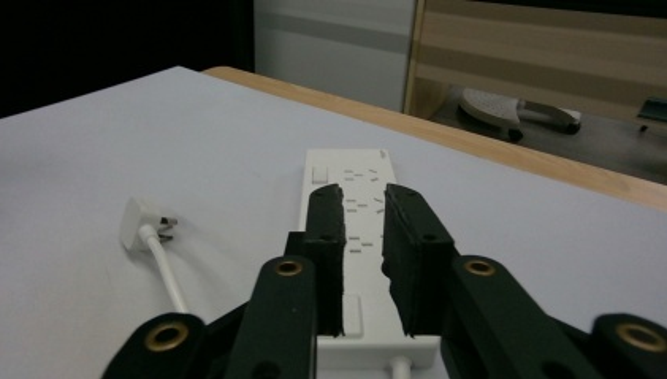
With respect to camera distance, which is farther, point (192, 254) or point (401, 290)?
point (192, 254)

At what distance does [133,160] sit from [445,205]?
337 millimetres

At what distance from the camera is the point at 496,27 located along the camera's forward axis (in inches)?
49.19

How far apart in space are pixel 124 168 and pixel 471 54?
1335 mm

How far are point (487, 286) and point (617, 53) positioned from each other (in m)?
1.446

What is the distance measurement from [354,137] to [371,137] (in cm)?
2.2

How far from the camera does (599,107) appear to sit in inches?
47.41

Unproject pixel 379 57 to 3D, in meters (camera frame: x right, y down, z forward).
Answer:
(0.202, -0.578, 1.512)

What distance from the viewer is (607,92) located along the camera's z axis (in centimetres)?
117.2

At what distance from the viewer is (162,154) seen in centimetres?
39.2

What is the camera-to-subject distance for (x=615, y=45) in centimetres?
110.3

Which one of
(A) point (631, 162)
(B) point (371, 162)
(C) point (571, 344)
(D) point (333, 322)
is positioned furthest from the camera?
(A) point (631, 162)

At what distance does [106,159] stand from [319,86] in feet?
4.795

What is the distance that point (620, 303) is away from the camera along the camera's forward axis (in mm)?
239

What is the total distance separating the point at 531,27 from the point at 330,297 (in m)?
1.438

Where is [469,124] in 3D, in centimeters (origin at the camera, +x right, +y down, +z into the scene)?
(71.5, -34.1, 180.7)

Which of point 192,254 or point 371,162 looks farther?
point 371,162

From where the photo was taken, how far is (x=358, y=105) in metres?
0.554

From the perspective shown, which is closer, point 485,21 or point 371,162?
point 371,162

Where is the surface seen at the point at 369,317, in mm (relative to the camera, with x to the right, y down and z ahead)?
(21, 75, 202)

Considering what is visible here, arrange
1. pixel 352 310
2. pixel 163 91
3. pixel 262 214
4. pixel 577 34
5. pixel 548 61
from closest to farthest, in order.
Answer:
1. pixel 352 310
2. pixel 262 214
3. pixel 163 91
4. pixel 577 34
5. pixel 548 61

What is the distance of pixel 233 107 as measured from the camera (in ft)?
1.638

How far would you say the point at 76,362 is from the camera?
20.1 centimetres
